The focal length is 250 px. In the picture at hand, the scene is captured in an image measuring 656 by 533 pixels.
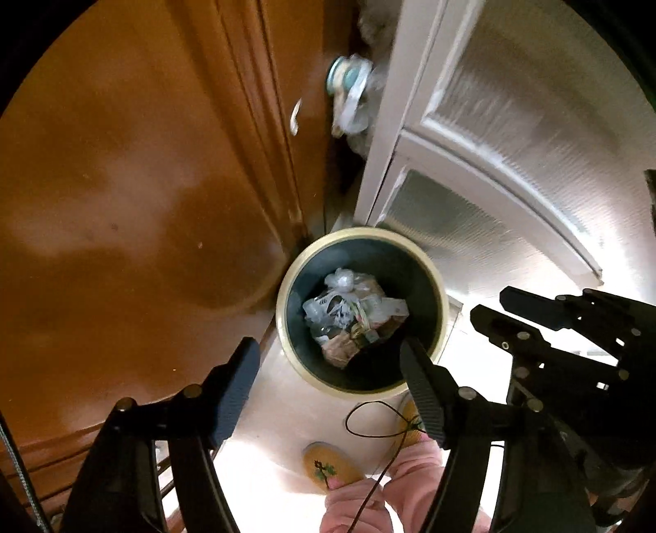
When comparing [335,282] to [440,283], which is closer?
[440,283]

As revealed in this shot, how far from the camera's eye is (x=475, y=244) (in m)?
0.28

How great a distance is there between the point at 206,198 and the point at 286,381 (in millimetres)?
486

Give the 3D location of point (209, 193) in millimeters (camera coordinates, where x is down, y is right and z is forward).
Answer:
(-45, -62, 119)

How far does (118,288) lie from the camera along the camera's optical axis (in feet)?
0.27

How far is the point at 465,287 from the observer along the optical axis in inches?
15.70

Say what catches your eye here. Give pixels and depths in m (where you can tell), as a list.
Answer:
- cabinet door [135, 197]: 0.072 m
- thin black cord [369, 435]
- yellow slippers [328, 465]: 0.447 m
- round bin [287, 287]: 0.325 m

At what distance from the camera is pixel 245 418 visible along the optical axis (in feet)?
1.64

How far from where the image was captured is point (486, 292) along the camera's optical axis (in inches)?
14.61

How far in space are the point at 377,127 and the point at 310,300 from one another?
28.7 cm

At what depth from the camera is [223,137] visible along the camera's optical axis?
0.10 meters

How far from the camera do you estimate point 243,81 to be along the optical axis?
3.49 inches

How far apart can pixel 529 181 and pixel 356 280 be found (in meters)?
0.32

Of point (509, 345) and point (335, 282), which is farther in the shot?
point (335, 282)

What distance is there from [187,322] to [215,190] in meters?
0.10

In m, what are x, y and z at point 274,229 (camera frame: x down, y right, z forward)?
(-0.047, -0.050, 0.237)

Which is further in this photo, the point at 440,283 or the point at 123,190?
the point at 440,283

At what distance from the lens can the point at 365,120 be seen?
0.635 ft
